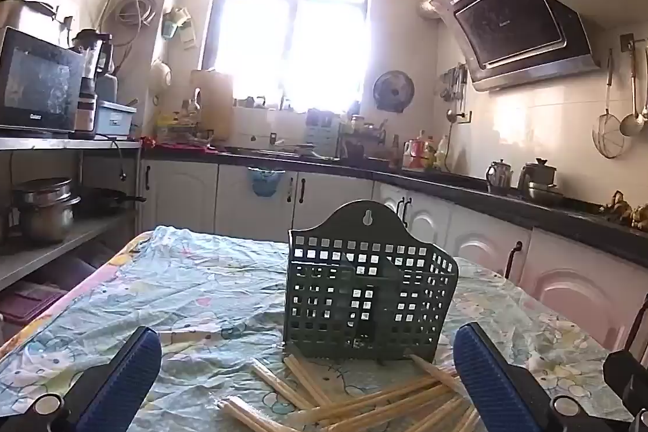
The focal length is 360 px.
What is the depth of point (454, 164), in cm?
206.1
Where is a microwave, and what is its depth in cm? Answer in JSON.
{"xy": [17, 81], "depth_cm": 64.3}
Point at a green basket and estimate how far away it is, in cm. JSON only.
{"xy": [368, 290], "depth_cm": 35.4}
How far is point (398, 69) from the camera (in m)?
2.273
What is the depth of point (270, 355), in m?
0.360
